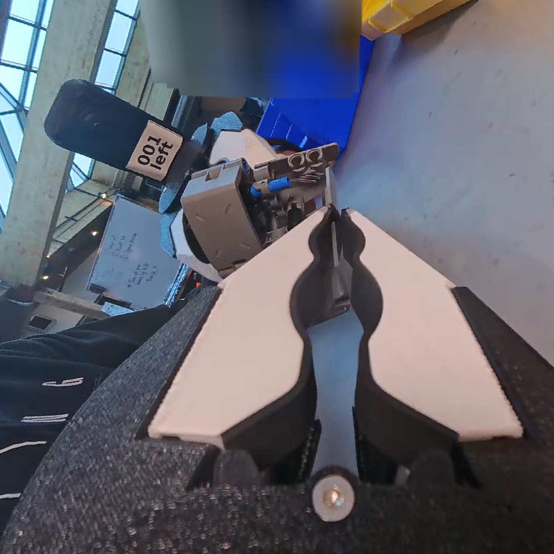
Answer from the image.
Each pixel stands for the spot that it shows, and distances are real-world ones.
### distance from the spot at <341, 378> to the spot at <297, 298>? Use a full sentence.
The 3D distance between the spot at <341, 378> and the spot at <297, 298> comes to 6.7 inches.

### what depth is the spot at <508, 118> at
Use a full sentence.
Looking through the camera, the spot at <508, 118> is about 6.7 inches away.

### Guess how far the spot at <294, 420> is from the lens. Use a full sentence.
The estimated depth of the spot at <294, 420> from the camera is 2.9 inches.

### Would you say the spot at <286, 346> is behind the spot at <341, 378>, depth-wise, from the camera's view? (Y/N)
N

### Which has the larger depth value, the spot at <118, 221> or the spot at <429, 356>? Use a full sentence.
Of the two, the spot at <118, 221> and the spot at <429, 356>, the farther is the spot at <118, 221>.

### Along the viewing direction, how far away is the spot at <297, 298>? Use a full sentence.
Along the camera's viewing axis, the spot at <297, 298> is 3.7 inches out.

